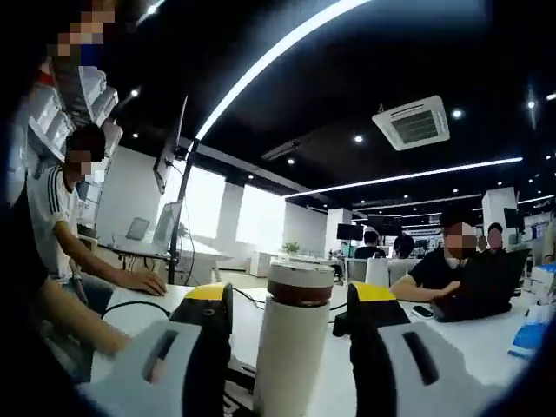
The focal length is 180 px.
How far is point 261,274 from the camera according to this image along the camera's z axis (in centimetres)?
437.2

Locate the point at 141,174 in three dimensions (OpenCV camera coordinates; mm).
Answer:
(-3371, -640, 3161)

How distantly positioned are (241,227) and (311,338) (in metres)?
5.00

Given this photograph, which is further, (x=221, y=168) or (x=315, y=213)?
(x=315, y=213)

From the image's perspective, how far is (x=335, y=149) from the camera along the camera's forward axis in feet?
11.40

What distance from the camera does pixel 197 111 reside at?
262.1 centimetres

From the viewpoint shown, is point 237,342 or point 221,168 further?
point 221,168

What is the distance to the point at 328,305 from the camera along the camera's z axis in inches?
5.40

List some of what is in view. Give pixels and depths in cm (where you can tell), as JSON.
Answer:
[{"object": "laptop", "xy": [482, 287]}, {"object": "pale lid", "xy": [301, 273], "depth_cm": 13.2}]

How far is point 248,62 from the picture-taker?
1739 mm

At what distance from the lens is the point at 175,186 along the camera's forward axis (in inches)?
141.13

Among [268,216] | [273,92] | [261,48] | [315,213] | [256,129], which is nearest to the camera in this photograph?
[261,48]

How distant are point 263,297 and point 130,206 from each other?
4.04 metres

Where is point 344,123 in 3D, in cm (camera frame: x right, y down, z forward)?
(90.6, -126.9, 268.2)

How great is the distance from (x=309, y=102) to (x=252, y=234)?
3829 millimetres

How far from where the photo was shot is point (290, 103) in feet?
8.12

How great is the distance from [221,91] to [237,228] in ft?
11.58

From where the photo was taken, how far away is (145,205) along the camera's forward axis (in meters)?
3.16
